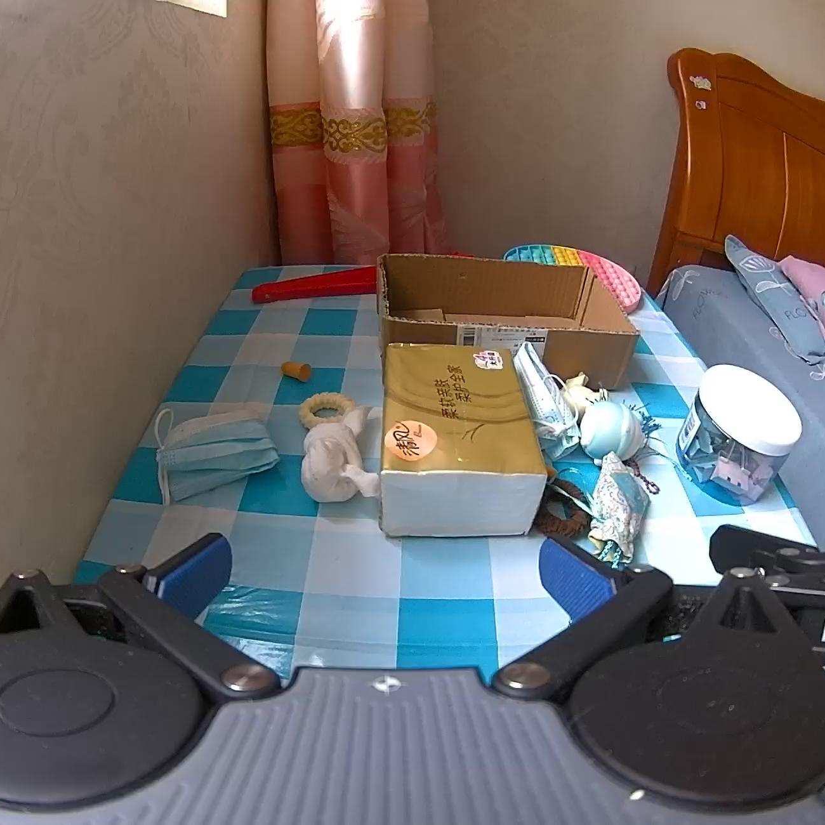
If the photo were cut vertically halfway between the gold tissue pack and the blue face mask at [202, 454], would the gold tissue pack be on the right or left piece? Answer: right
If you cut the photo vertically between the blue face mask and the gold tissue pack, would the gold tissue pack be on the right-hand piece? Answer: yes
